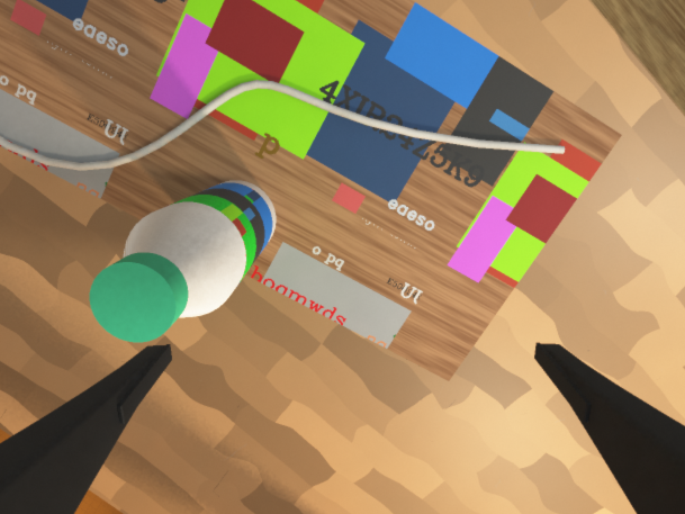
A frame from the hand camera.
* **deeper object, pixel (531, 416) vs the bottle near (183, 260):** Pixel (531, 416)
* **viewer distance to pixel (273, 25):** 11 inches
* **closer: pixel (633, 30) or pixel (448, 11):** Pixel (448, 11)
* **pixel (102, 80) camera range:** 11 inches
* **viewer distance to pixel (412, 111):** 12 inches
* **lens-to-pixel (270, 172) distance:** 12 inches
